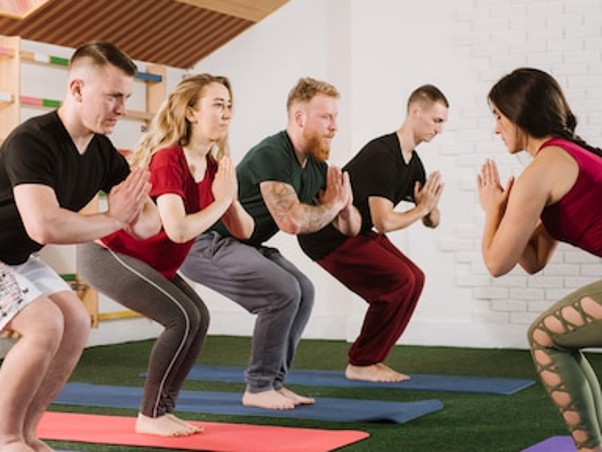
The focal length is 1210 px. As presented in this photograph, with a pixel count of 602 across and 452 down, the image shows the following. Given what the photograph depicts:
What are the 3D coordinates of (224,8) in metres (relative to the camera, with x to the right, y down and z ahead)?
(-0.51, -1.46, 8.12)

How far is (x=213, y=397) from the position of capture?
526 cm

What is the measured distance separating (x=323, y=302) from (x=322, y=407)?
11.1 ft

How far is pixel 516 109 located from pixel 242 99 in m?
5.33

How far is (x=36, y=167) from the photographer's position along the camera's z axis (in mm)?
3421

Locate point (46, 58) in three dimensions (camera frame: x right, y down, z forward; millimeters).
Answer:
(-1541, -1010, 7243)

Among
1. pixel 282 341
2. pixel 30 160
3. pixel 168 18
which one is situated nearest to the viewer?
pixel 30 160

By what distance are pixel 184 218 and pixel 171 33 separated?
4.27 metres

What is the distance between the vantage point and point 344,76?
27.2 ft

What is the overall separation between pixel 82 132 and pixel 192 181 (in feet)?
2.48

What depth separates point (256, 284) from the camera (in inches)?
190

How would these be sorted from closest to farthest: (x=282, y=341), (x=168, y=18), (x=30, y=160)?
1. (x=30, y=160)
2. (x=282, y=341)
3. (x=168, y=18)

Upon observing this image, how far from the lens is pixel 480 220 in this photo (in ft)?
25.3

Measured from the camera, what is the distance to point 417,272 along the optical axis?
5907 millimetres

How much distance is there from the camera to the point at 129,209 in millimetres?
3476

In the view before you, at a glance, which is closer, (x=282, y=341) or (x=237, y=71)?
(x=282, y=341)

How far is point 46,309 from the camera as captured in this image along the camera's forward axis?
11.3ft

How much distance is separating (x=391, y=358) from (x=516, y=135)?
3743 mm

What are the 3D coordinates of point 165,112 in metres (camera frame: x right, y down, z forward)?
(-0.49, -0.41, 4.39)

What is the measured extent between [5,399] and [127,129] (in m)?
4.66

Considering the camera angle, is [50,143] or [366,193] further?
[366,193]

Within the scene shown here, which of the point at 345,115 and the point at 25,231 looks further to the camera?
the point at 345,115

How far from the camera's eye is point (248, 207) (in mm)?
4991
